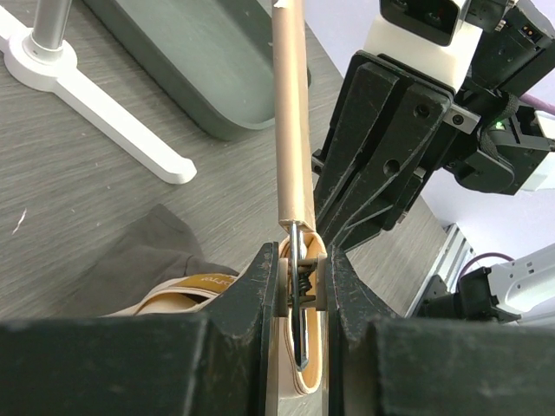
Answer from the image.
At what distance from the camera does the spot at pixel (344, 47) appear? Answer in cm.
84.4 cm.
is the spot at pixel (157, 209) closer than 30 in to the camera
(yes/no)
Yes.
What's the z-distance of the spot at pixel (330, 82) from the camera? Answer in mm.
781 mm.
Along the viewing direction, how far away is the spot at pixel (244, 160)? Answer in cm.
53.1 cm.
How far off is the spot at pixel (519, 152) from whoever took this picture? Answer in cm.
27.5 cm.
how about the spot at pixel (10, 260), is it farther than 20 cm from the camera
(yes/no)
Yes.
